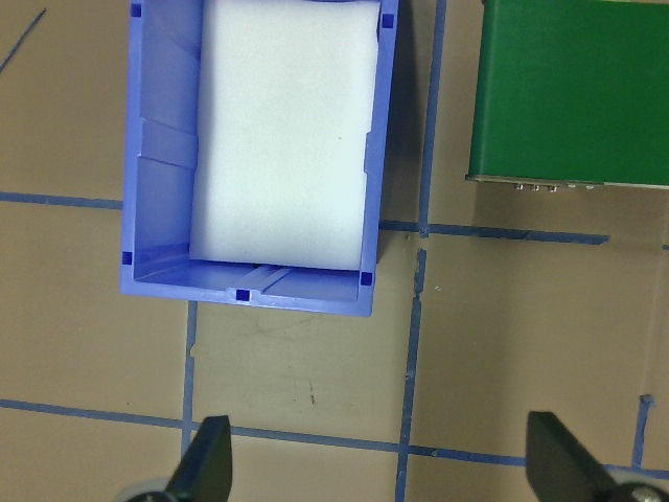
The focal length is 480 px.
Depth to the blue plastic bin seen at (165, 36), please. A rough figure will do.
41 centimeters
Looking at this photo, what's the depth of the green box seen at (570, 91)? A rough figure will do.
41 centimeters
